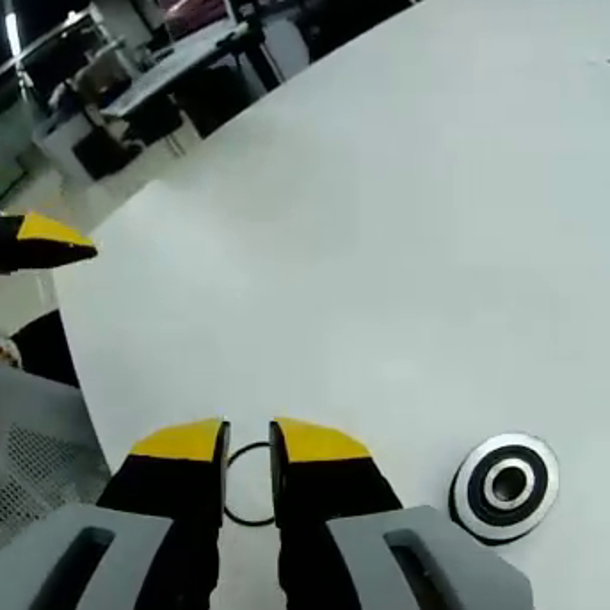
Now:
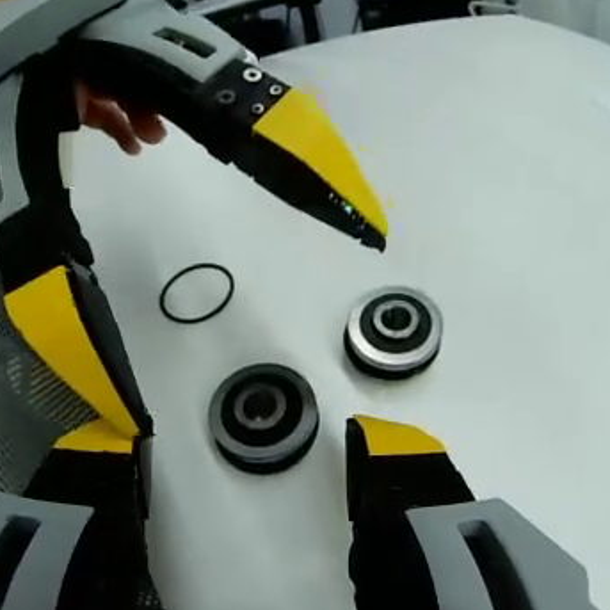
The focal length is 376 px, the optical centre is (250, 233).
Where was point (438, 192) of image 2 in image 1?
[494, 256]
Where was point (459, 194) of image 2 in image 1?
[517, 249]
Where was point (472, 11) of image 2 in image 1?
out of view
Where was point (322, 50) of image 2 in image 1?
[287, 94]
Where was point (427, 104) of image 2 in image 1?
[430, 129]
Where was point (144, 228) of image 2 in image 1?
[166, 397]
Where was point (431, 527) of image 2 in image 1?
on the gripper
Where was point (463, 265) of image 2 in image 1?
[553, 351]
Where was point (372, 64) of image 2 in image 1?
[347, 96]
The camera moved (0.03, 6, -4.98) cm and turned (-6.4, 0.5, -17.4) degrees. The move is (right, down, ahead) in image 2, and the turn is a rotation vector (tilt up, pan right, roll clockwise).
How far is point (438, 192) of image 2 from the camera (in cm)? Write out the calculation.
Same point in image 1: (494, 256)
Lens distortion: too large to triangulate
Estimated depth ≈ 23.0 cm
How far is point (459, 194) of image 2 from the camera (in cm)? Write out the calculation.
Same point in image 1: (517, 249)
Lens distortion: too large to triangulate
Estimated depth ≈ 22.5 cm
